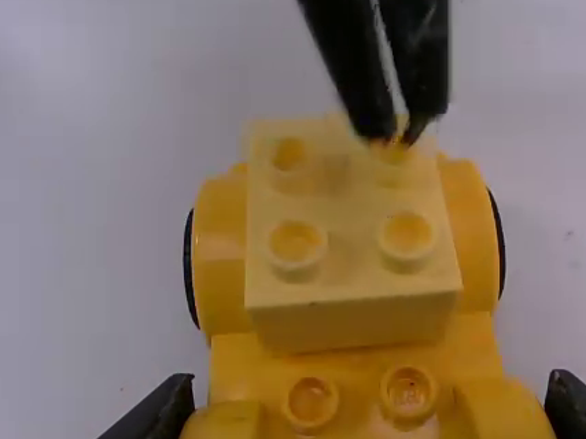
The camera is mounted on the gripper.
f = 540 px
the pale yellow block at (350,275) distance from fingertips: 28 mm
